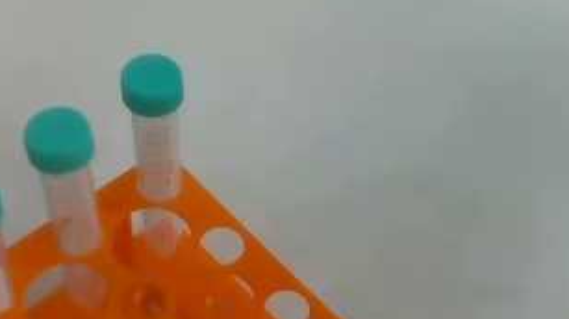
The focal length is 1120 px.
(1) How far should the jaws open to grab the teal-green cap at column 151, row 78, in centimeters? Just the number.
Solution: 1.9
